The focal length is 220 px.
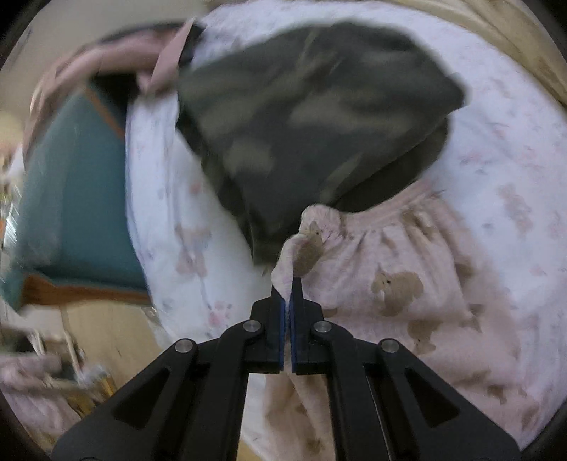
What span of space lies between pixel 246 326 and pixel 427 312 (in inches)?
5.70

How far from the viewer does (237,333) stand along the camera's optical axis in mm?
73

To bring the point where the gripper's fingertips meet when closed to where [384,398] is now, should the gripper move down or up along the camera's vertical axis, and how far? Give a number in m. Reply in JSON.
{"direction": "down", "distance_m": 0.020}

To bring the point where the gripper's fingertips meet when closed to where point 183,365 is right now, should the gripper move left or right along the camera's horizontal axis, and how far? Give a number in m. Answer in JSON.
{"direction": "left", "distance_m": 0.033}

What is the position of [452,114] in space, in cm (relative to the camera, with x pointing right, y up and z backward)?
(21.4, 14.6, -18.8)

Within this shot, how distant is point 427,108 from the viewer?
127 mm

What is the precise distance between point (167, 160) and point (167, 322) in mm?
202

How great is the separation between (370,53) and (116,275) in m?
0.33

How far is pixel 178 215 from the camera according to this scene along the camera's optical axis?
0.23 m

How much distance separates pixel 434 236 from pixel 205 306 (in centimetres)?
22.2

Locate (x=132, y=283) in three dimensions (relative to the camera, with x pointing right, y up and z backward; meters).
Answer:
(-0.180, -0.064, -0.208)

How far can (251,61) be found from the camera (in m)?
0.15

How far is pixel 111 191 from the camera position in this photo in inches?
9.39

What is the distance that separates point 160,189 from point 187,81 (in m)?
0.14

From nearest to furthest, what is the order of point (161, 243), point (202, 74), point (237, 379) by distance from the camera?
point (237, 379)
point (202, 74)
point (161, 243)

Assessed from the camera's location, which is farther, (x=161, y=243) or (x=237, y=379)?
(x=161, y=243)

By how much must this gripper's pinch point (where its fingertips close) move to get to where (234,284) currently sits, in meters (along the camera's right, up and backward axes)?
(-0.048, -0.018, -0.071)

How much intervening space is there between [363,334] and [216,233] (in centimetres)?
16.7

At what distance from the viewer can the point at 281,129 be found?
0.464ft

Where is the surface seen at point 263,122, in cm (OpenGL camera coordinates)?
(-1.4, 7.5, -14.1)

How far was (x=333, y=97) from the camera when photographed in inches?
5.42

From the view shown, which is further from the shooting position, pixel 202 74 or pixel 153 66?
pixel 153 66

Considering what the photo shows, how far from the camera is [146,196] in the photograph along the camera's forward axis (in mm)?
233

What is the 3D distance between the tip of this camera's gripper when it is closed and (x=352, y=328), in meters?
0.06

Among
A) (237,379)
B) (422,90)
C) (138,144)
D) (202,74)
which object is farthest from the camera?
(138,144)

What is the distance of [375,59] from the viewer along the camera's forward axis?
12.8 cm
